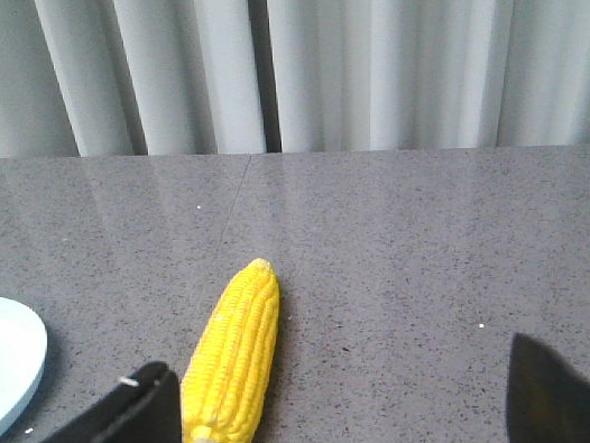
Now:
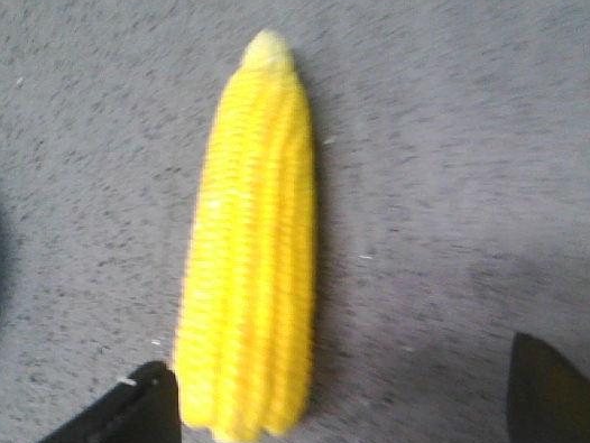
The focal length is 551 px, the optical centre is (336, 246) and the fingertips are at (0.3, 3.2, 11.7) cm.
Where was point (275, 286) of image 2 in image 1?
[248, 356]
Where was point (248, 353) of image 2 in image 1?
[228, 380]
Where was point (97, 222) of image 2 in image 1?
[129, 356]
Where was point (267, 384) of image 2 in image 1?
[237, 400]
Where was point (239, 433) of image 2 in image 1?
[214, 425]
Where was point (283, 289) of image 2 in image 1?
[253, 360]
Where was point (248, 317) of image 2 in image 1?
[230, 365]
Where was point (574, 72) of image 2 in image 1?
[435, 292]
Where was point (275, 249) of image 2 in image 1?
[251, 339]
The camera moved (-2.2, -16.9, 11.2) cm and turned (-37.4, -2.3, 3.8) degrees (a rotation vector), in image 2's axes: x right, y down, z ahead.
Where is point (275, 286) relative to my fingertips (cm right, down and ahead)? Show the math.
Same point in image 1: (248, 356)
Lens distortion: small
With the camera's turn undone = (248, 356) rotated by (37.4, 2.3, -3.8) degrees = (260, -18)
Shift in y = -18 - 286 = -304 px
Pixels from centre = -18 - 246 = -264 px
Depth = (focal length × move down - pixels from centre × move ahead) / shift = (551 × (-16.9) - (-264) × 11.2) / (-304) = (-9311.9 - (-2956.8)) / (-304) = -6355.1 / (-304) = 20.9 cm
Right of the camera = (x - centre x) × depth / focal length = (275 - 336) × 20.9 / 551 = -2.3 cm
Down from the camera = (y - centre y) × depth / focal length = (286 - 246) × 20.9 / 551 = 1.5 cm
From the fingertips = (right, down, depth) - fingertips = (-2.3, 1.5, 20.9) - (0.3, 3.2, 11.7) = (-2.6, -1.7, 9.2) cm
If I closed now, would that point be between the fingertips? no
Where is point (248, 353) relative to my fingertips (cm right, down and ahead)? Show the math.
Same point in image 1: (228, 380)
Lens distortion: small
With the camera's turn undone = (228, 380) rotated by (37.4, 2.3, -3.8) degrees = (243, 11)
Shift in y = 11 - 353 = -342 px
Pixels from centre = 11 - 246 = -235 px
Depth = (focal length × move down - pixels from centre × move ahead) / shift = (551 × (-16.9) - (-235) × 11.2) / (-342) = (-9311.9 - (-2632)) / (-342) = -6679.9 / (-342) = 19.5 cm
Right of the camera = (x - centre x) × depth / focal length = (248 - 336) × 19.5 / 551 = -3.1 cm
Down from the camera = (y - centre y) × depth / focal length = (353 - 246) × 19.5 / 551 = 3.8 cm
From the fingertips = (right, down, depth) - fingertips = (-3.1, 3.8, 19.5) - (0.3, 3.2, 11.7) = (-3.4, 0.6, 7.8) cm
If I closed now, would that point be between the fingertips? no
